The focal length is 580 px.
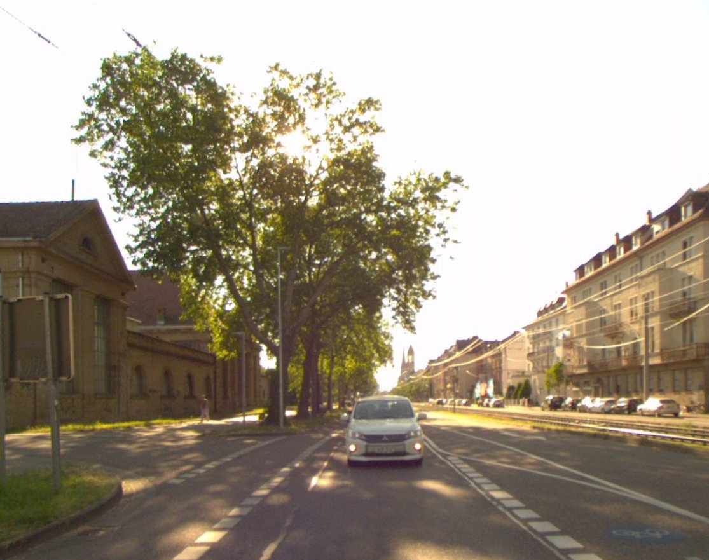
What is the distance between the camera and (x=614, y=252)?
66.3 meters

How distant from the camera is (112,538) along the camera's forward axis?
6725 millimetres

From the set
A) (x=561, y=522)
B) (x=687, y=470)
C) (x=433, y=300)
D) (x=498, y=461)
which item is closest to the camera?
(x=561, y=522)

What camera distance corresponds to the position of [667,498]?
7962 millimetres

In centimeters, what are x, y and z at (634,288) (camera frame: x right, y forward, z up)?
(2801, 5869, -112)

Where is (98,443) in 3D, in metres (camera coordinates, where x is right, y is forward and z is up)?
(-8.01, 17.53, -5.12)

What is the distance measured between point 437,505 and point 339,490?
7.05 feet

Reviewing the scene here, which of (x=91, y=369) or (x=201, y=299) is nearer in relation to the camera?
(x=91, y=369)

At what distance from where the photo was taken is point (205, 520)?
24.5 feet

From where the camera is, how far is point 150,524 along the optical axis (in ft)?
23.9

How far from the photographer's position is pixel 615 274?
209 feet

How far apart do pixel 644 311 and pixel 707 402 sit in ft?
39.1

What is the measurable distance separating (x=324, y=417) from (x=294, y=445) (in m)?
27.3

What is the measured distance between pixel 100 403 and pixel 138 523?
80.9 ft

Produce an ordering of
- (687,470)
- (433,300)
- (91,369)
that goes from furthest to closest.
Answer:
(433,300)
(91,369)
(687,470)

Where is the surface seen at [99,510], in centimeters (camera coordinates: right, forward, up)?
(-362, 773, -323)

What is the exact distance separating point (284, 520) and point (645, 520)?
4593mm

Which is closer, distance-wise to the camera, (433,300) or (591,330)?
(433,300)

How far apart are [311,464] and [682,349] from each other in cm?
4584

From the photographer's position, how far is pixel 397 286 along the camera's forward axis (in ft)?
138

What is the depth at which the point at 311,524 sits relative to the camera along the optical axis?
706cm

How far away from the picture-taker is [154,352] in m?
38.0

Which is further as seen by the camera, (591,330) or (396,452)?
(591,330)
